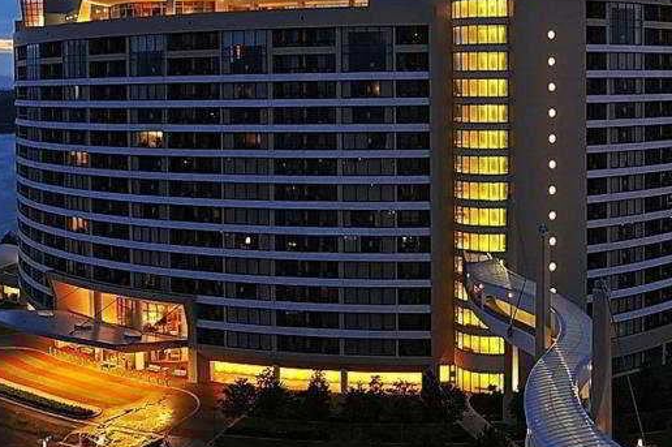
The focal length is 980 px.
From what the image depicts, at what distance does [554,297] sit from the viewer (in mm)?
51214

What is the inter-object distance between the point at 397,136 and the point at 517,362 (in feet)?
51.9

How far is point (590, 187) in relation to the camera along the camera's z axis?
6240 centimetres

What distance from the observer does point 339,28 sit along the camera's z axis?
60.8 metres

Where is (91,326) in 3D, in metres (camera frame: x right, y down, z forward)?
(-16.49, 6.94, 66.89)

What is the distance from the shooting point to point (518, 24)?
60.2m

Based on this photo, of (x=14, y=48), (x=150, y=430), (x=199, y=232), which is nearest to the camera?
(x=150, y=430)

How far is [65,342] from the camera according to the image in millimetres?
65950

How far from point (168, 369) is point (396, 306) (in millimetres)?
16623

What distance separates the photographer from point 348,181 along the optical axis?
61550mm

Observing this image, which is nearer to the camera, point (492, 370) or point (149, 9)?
point (492, 370)

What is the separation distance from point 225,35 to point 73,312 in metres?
24.5

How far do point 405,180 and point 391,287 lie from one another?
6795 millimetres

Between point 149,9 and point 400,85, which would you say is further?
point 149,9

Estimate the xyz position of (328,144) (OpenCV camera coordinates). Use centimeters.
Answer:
(-45, -501, 6178)

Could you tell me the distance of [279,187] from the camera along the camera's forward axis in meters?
63.1

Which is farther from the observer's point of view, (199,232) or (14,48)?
(14,48)

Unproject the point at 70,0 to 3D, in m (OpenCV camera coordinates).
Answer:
(-21.43, -18.02, 79.53)

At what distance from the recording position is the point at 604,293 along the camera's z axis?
33.1 m

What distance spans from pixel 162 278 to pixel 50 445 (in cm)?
1593

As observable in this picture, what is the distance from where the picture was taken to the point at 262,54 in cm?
6250

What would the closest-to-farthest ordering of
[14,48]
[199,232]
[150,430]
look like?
[150,430]
[199,232]
[14,48]

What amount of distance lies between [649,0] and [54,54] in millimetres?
42304
